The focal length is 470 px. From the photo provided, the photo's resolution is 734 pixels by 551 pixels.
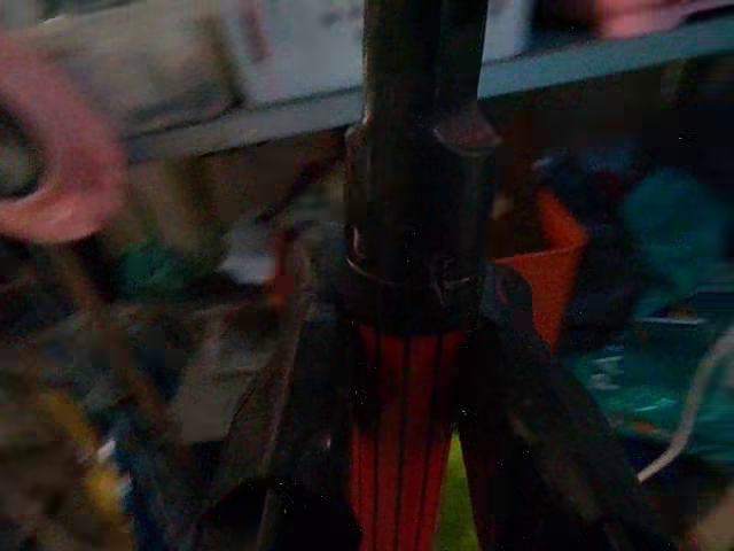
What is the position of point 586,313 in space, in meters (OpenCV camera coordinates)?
(0.233, 0.043, 0.502)

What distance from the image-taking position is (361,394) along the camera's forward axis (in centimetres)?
8.1

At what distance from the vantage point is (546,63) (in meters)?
0.36

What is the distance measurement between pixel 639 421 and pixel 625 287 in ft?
0.48

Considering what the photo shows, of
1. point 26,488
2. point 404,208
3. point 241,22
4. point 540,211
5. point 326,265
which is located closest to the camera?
point 404,208

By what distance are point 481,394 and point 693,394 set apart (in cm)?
53.2

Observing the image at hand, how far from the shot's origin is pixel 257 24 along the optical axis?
13.59 inches

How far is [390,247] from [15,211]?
0.38 metres

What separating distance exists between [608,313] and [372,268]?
512 mm

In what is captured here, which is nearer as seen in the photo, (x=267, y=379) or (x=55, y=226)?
(x=267, y=379)

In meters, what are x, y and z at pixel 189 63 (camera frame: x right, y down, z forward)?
(-0.140, -0.163, 0.360)

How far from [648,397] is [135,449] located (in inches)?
26.70

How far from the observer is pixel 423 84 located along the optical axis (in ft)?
0.18

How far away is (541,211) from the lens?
1.675 ft

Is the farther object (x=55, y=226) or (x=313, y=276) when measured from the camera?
(x=55, y=226)

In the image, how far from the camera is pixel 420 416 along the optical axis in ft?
0.27

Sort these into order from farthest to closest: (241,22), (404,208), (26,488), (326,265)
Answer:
1. (26,488)
2. (241,22)
3. (326,265)
4. (404,208)

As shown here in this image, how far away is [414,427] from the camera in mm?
84

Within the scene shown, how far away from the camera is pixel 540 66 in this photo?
0.37m

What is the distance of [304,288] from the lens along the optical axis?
0.248 feet

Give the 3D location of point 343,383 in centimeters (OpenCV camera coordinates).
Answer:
(-0.4, 1.5, 6.3)
